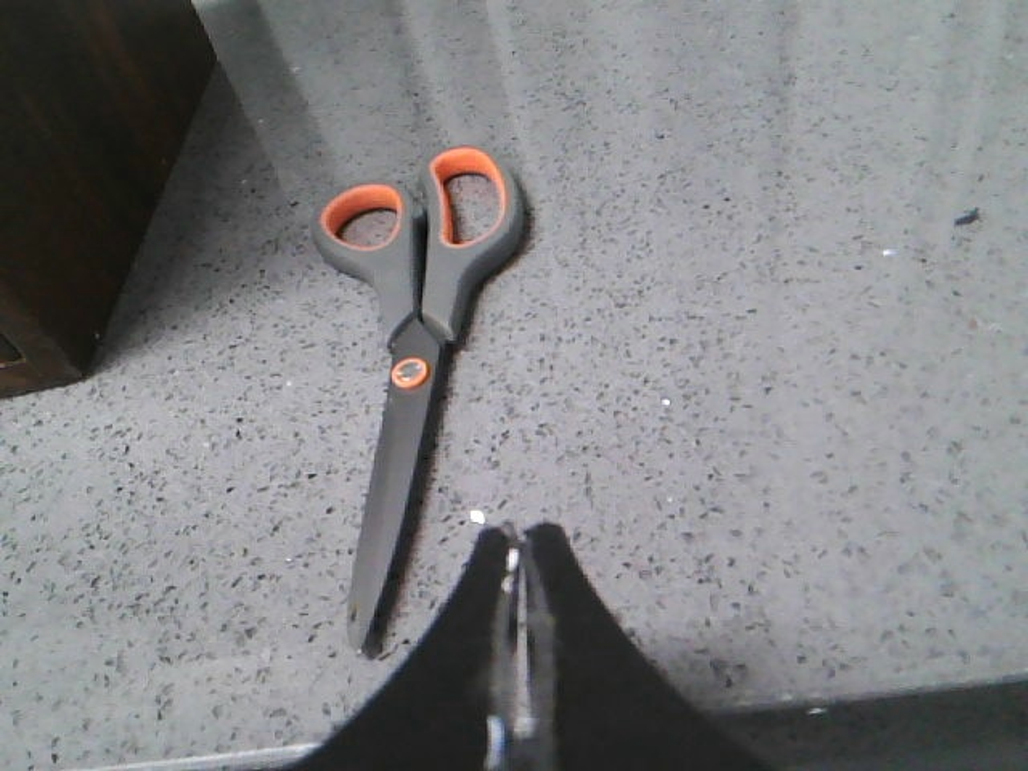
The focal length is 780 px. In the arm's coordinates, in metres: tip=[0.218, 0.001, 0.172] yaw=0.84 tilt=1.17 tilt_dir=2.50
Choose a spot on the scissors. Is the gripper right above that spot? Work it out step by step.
Scissors: at (426, 280)
Where the gripper would land: (592, 744)
Error right in the image ≈ -0.040 m
Error up in the image ≈ 0.145 m
Image right, in the arm's axes = (cos(yaw), sin(yaw)) = (cos(0.84), sin(0.84)) = (0.667, 0.745)
Image up, in the arm's axes = (-sin(yaw), cos(yaw)) = (-0.745, 0.667)
Move = error right * image right + error up * image up = -0.040 * (0.667, 0.745) + 0.145 * (-0.745, 0.667) = (-0.135, 0.067) m
Goal = tip + move = (0.218, 0.001) + (-0.135, 0.067) = (0.083, 0.068) m
Length of the move = sqrt((-0.135)^2 + 0.067^2) = 0.151 m
Lined up (within 0.02 m)? 0.151 >= 0.02, so no
